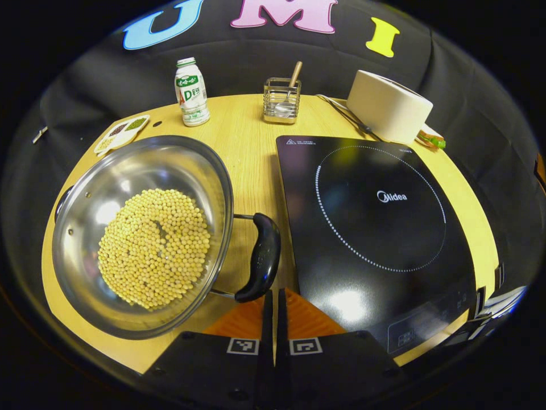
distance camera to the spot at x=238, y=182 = 0.263 m
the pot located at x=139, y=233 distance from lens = 0.189 m
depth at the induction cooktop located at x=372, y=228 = 0.161 m
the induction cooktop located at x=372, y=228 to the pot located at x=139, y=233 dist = 0.277 m
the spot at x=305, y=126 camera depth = 0.382 m
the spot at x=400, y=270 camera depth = 0.133 m
